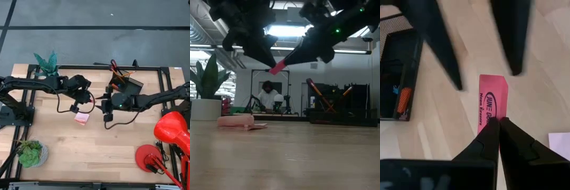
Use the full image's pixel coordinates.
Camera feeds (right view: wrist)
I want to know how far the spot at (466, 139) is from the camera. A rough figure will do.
roughly 0.27 meters
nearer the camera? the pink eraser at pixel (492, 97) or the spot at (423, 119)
the pink eraser at pixel (492, 97)
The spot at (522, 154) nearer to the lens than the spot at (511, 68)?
yes
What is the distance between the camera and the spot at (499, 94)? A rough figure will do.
roughly 0.11 meters
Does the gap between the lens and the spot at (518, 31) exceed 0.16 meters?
no
